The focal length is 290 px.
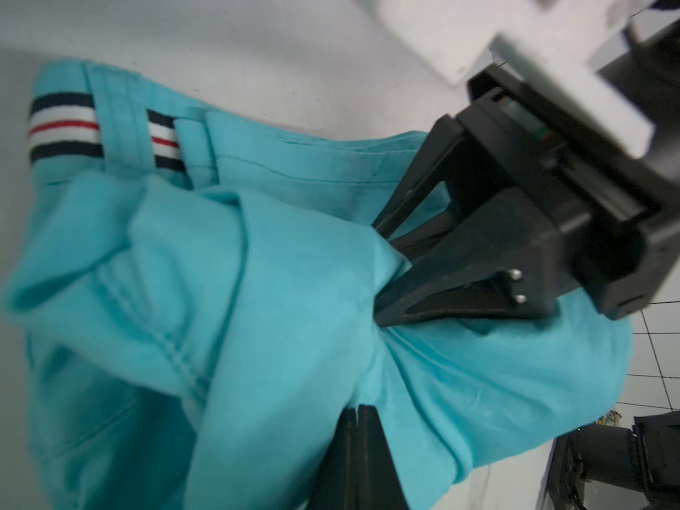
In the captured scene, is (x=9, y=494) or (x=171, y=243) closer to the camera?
(x=171, y=243)

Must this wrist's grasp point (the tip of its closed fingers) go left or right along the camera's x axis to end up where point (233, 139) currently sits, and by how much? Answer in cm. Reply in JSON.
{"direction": "left", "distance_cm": 5.5}

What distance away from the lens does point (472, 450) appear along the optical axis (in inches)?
5.23

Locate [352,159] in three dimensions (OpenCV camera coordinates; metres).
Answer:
(0.009, -0.060, 0.191)

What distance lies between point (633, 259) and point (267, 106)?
0.181m

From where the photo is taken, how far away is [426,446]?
121 mm

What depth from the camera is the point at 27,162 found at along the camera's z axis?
4.02 inches

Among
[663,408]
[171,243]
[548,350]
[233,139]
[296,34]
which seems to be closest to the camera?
[171,243]

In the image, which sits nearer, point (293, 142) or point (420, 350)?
point (420, 350)

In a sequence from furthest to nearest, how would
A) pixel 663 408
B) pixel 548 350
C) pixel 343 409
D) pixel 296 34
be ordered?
pixel 663 408 > pixel 296 34 > pixel 548 350 > pixel 343 409

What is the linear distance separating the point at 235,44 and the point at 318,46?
7.5 centimetres

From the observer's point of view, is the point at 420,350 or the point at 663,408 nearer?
the point at 420,350

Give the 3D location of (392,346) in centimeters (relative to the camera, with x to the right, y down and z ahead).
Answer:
(2.4, 3.9, 13.0)

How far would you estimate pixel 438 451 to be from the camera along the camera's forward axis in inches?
4.88

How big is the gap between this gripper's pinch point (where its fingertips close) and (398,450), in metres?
0.034

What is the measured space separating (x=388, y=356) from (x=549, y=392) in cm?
7.1

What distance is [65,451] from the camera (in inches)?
3.49

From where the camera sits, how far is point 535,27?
0.210 ft

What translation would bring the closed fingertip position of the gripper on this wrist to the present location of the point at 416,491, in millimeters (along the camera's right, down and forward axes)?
(29, 39, 20)

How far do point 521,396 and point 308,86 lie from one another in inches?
8.34

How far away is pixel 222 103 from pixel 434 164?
115 millimetres

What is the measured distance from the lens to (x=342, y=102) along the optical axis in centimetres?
22.2

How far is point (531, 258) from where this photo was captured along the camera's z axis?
9.5cm

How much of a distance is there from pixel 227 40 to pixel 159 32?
36 mm

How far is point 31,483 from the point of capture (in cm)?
9.0

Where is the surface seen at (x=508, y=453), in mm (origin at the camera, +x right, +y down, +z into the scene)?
(79, 87, 132)

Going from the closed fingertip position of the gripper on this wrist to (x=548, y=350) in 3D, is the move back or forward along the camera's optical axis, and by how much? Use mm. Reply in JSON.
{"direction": "forward", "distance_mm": 19}
